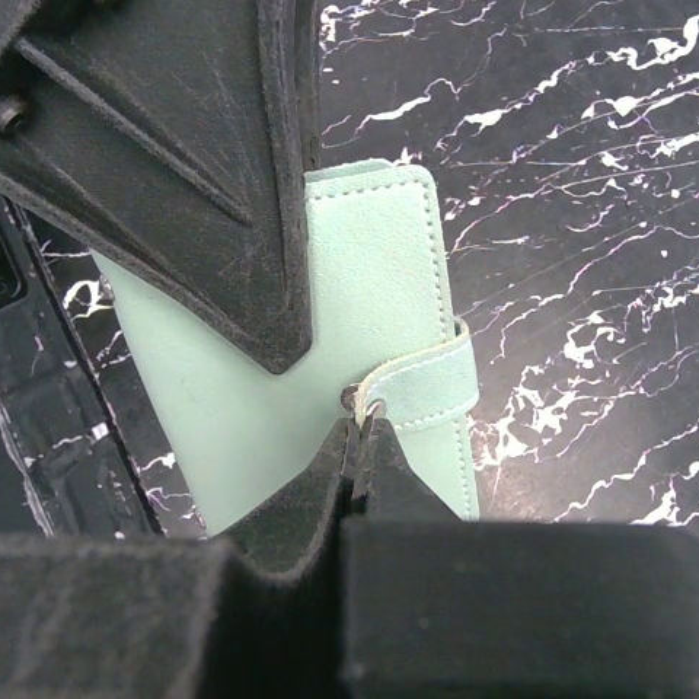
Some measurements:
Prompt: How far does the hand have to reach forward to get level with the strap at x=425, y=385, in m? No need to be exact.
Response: 0.01 m.

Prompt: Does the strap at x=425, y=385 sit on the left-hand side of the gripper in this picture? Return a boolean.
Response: False

